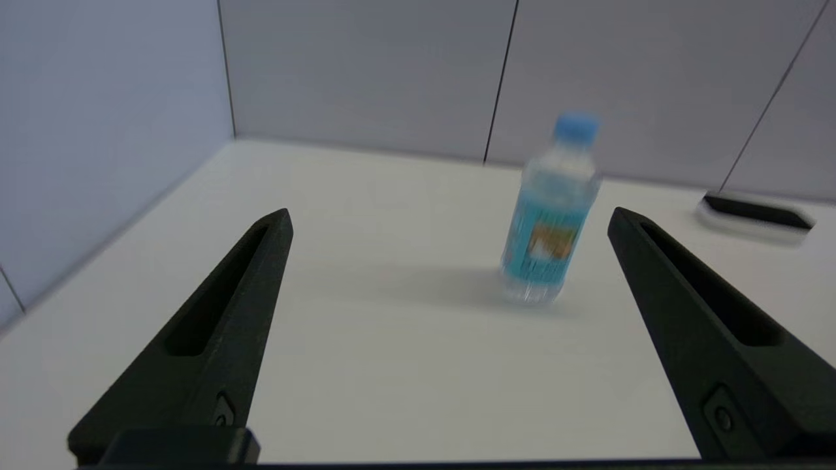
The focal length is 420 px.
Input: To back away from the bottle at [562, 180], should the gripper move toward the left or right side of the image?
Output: left
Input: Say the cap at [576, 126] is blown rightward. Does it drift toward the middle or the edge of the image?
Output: the edge
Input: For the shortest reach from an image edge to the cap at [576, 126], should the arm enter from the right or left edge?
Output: right
